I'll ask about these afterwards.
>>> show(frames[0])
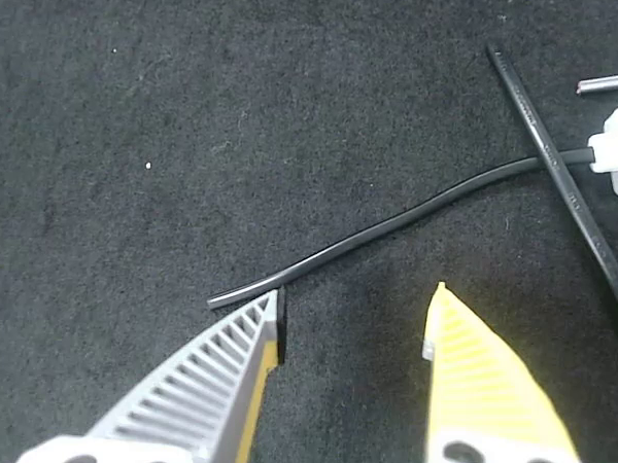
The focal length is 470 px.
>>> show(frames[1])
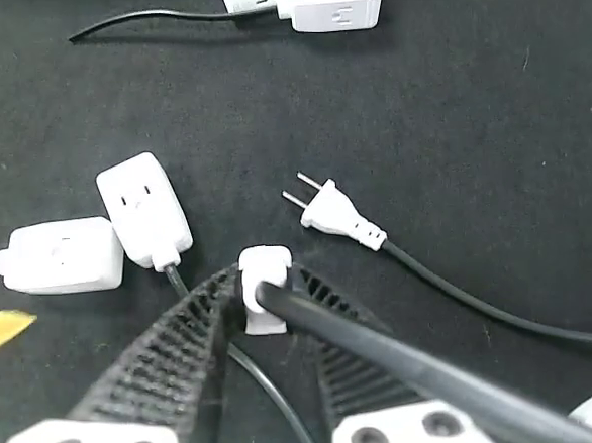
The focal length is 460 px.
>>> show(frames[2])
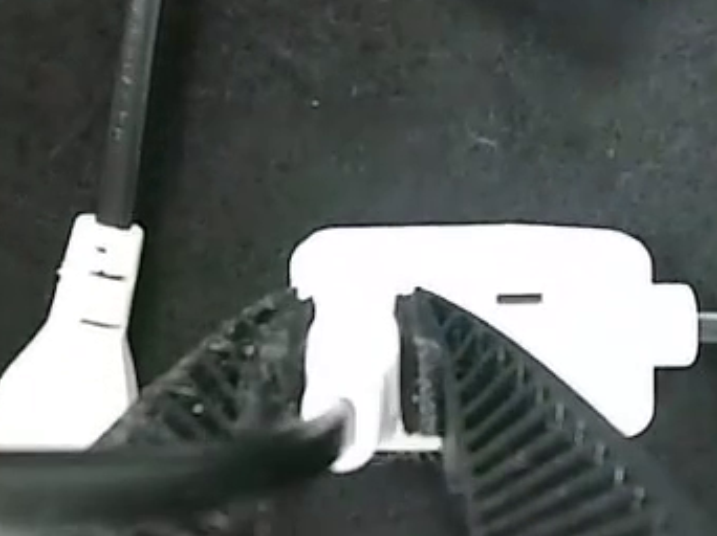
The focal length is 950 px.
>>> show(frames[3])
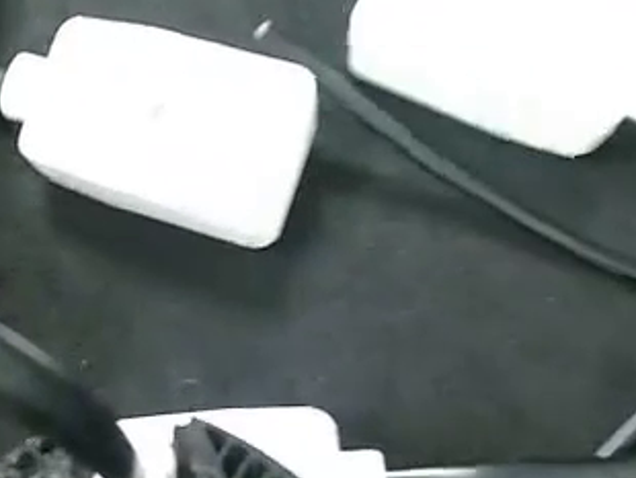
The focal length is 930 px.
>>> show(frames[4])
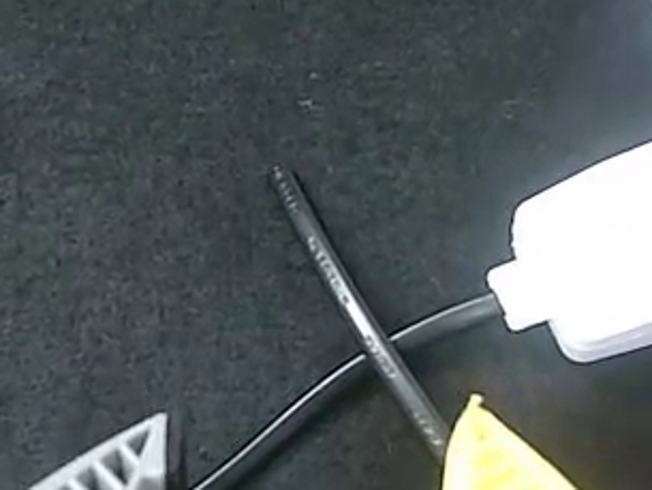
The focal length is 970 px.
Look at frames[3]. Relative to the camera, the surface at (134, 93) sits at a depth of sixteen centimetres.
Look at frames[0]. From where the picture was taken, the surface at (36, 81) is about eighteen centimetres away.
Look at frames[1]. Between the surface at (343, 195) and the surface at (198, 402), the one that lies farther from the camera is the surface at (343, 195).
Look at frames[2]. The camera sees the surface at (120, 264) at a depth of fourteen centimetres.
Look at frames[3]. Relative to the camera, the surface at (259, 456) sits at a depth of twelve centimetres.
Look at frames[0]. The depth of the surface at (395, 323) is fifteen centimetres.
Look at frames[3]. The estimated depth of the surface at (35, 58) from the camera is seventeen centimetres.
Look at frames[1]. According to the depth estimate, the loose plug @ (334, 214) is twenty-one centimetres from the camera.
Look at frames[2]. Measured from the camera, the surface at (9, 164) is fifteen centimetres away.
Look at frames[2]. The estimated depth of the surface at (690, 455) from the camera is fifteen centimetres.
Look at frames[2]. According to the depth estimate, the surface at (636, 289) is thirteen centimetres from the camera.
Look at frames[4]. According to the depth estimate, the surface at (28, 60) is twenty-one centimetres from the camera.
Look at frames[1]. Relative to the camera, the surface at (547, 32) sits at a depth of twenty-five centimetres.
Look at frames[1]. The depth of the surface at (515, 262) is twenty-one centimetres.
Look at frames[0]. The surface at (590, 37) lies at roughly sixteen centimetres from the camera.
